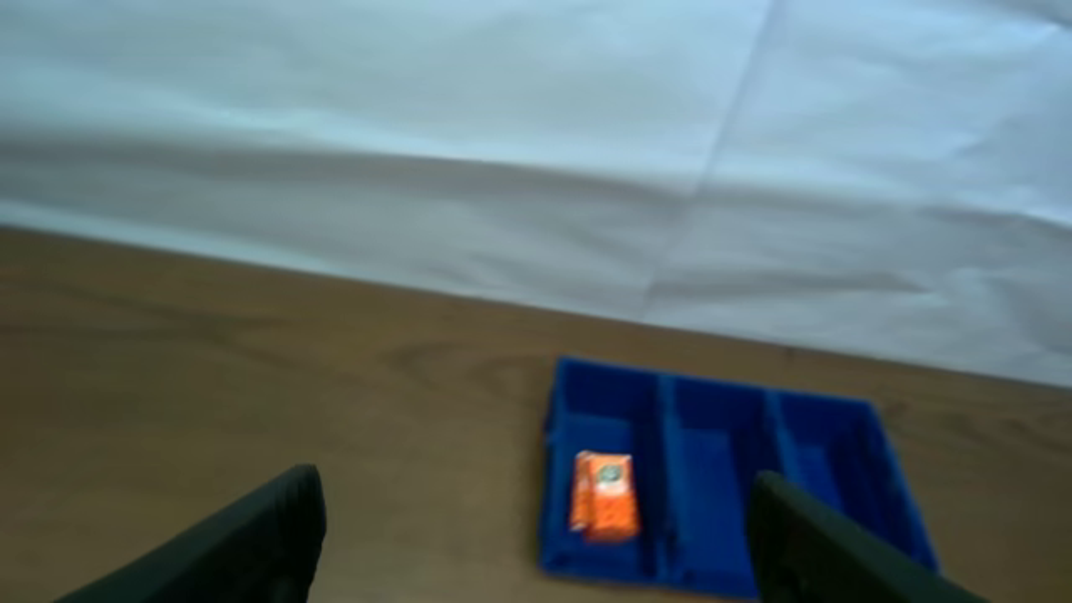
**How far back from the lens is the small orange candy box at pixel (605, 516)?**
44cm

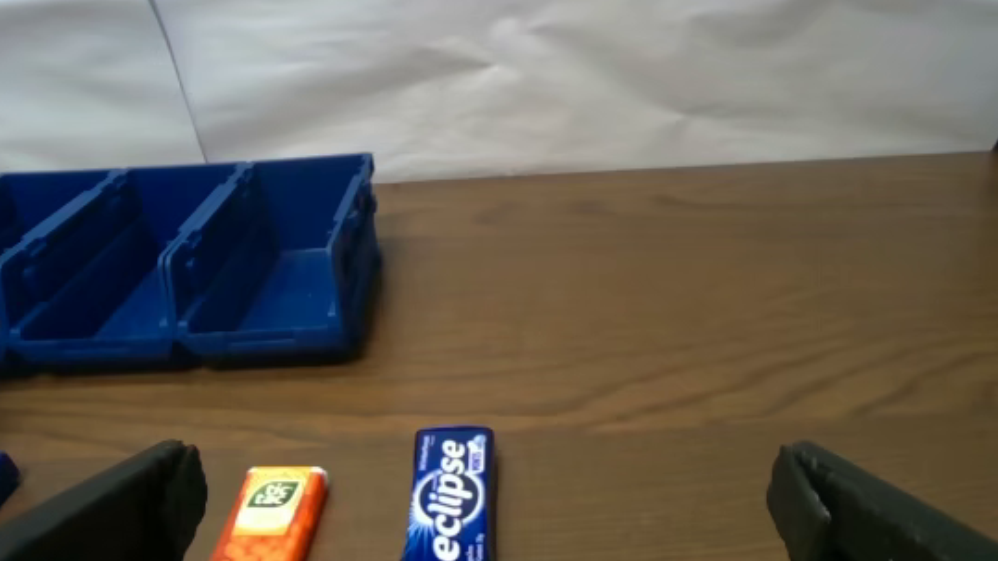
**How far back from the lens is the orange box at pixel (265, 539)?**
26cm

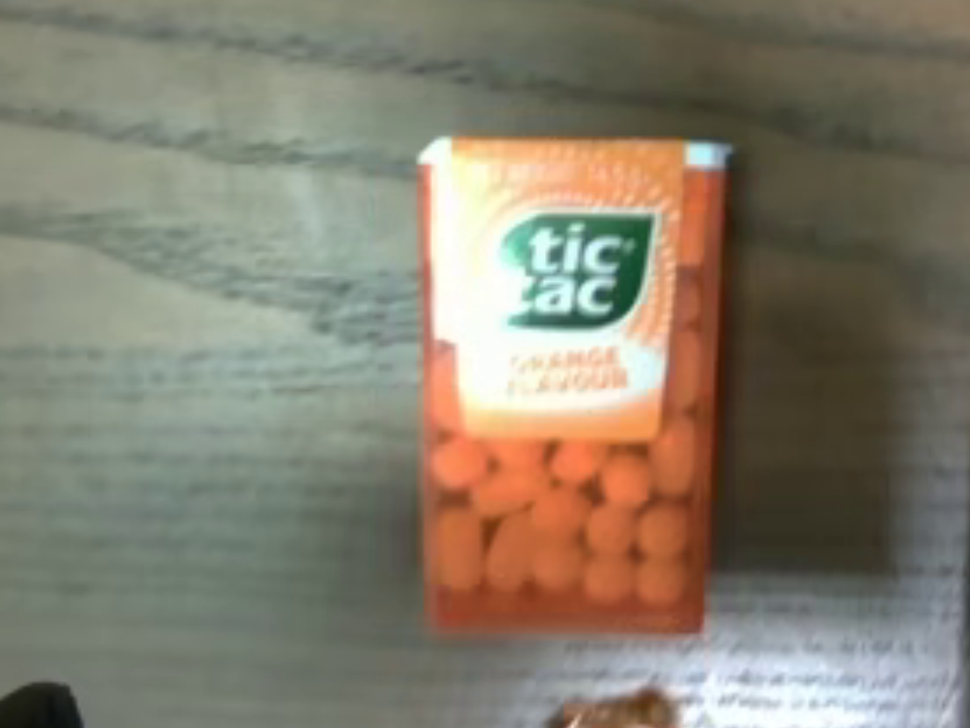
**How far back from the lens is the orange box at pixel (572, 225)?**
14cm

